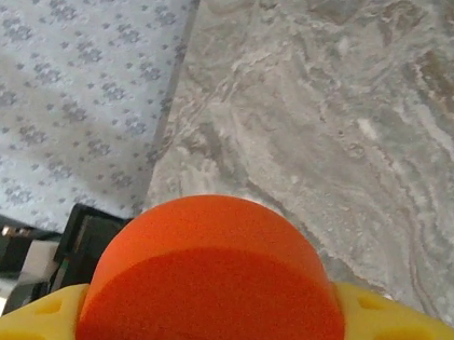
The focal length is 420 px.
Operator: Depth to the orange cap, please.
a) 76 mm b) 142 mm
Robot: a
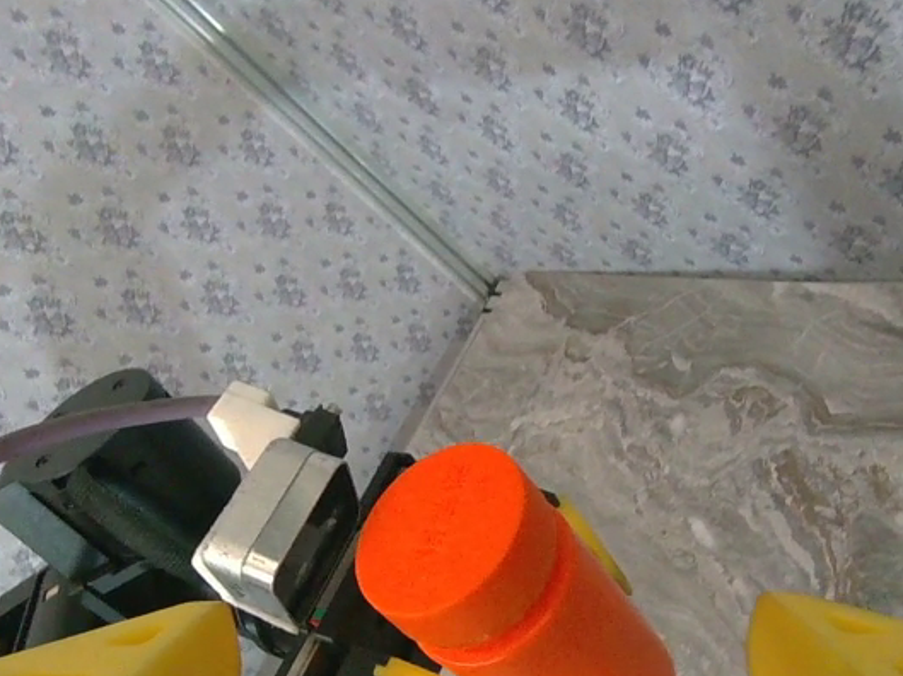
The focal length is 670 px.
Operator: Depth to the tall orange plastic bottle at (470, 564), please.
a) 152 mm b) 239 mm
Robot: a
